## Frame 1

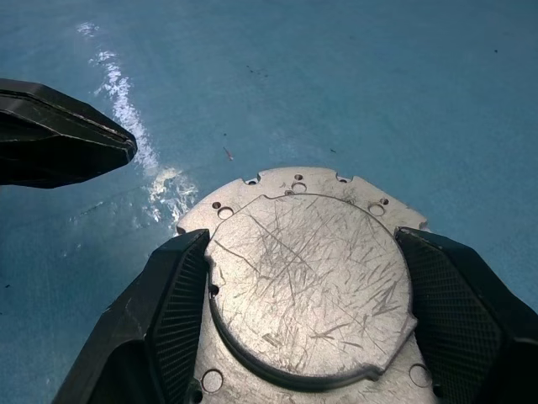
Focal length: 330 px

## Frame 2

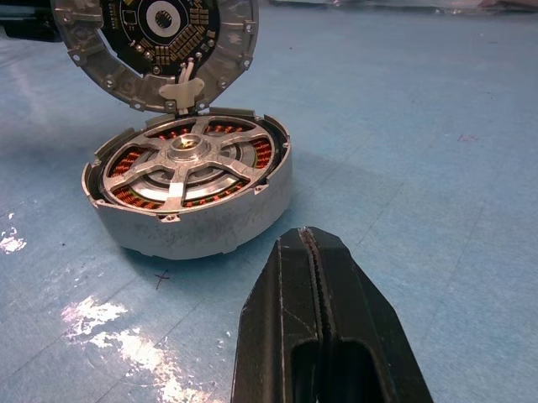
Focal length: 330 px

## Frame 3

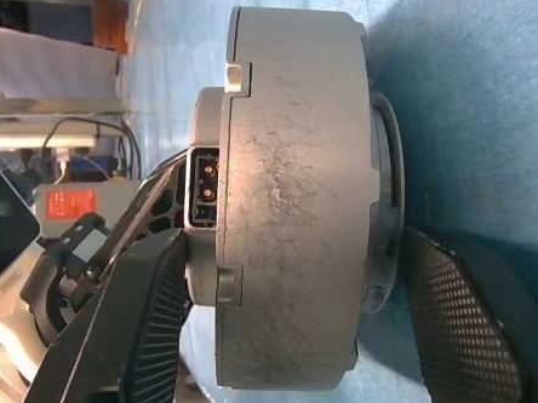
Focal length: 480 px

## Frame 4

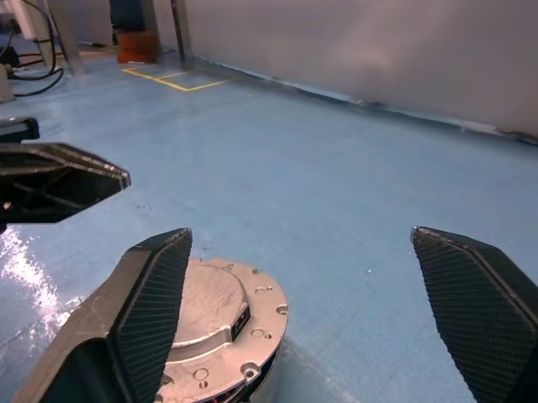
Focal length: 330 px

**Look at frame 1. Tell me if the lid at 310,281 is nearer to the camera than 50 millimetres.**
no

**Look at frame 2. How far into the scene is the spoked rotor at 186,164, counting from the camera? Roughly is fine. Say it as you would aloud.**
one hundred fifty millimetres

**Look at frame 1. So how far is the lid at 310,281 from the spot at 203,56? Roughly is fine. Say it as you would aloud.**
two hundred twenty-one millimetres

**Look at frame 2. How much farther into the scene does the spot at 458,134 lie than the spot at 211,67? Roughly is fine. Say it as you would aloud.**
thirty-four millimetres

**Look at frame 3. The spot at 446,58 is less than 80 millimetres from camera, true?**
no

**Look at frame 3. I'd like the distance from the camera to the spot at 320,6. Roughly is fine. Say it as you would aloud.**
one hundred sixty-three millimetres

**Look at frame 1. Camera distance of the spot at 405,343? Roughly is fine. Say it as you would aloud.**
eighty millimetres

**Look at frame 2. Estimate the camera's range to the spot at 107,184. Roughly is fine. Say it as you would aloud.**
one hundred forty-eight millimetres

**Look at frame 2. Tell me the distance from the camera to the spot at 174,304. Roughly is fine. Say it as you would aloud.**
one hundred thirty-two millimetres

